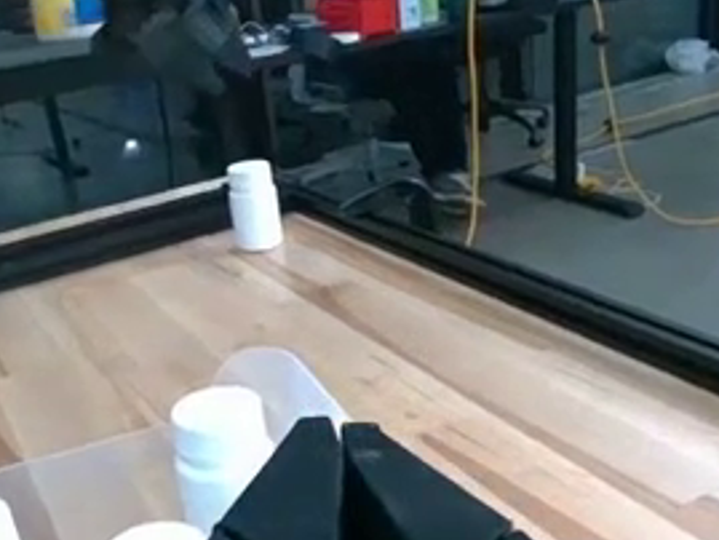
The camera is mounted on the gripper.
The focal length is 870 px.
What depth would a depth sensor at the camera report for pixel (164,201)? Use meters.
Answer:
I'd estimate 0.87 m.
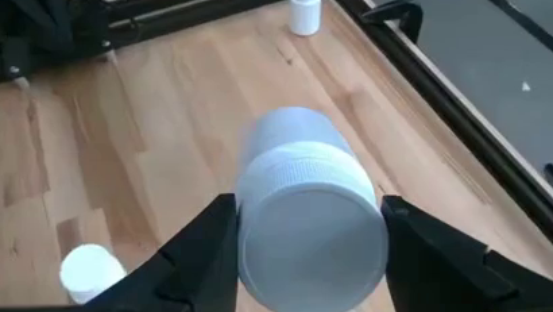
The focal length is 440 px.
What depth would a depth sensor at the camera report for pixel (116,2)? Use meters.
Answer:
I'd estimate 0.58 m.
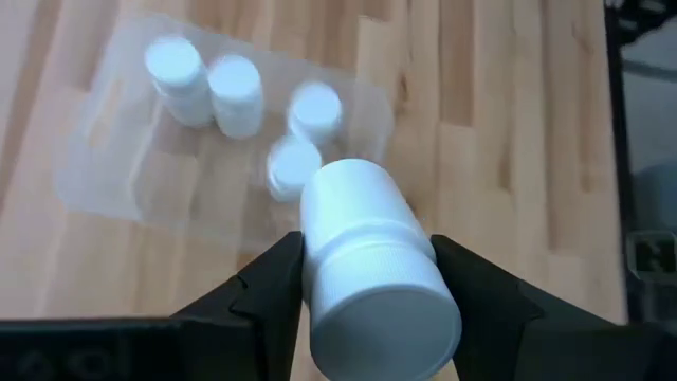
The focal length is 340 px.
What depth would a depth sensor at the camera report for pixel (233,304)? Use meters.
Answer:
I'd estimate 0.06 m.
